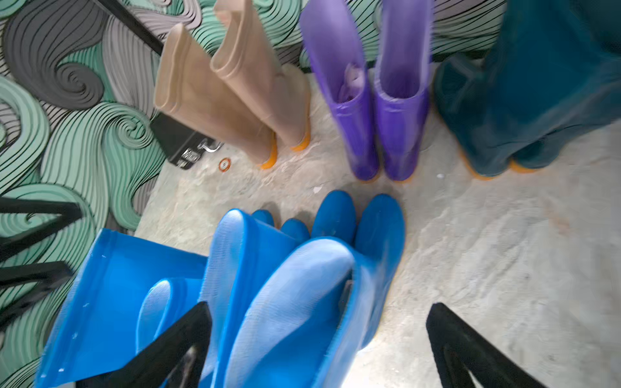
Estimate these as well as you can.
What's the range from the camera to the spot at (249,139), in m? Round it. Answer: 0.47 m
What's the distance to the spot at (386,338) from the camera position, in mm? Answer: 373 mm
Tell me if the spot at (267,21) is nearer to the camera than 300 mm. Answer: no
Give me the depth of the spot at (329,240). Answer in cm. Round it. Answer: 19 cm
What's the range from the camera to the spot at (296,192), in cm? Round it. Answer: 51 cm
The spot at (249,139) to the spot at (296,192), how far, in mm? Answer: 151 mm
